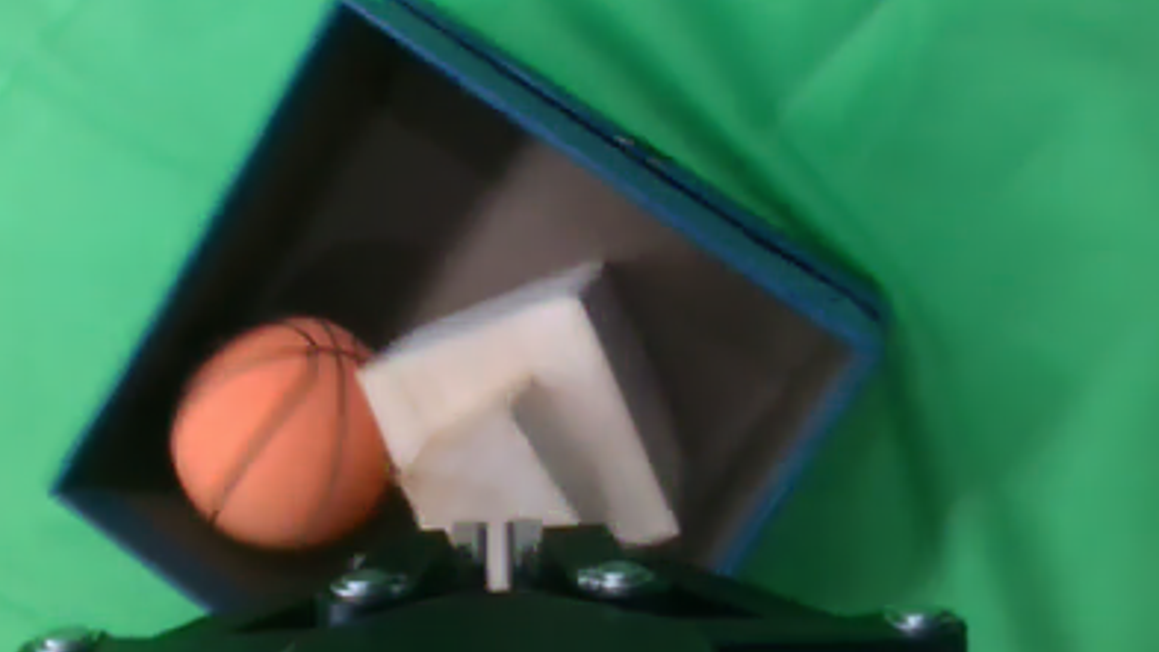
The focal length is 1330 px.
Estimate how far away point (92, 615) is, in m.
0.410
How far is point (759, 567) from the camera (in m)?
0.373
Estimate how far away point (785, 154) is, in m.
0.362
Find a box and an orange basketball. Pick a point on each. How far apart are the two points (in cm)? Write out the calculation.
Box: pixel (437, 181), depth ≈ 37.7 cm
Orange basketball: pixel (281, 458), depth ≈ 32.9 cm
Gap in the image plane ≈ 7.7 cm
Depth gap = 37.7 − 32.9 = 4.8 cm
Distance = √(gap in the image plane² + depth gap²) = √(7.7² + 4.8²) = 9.1 cm
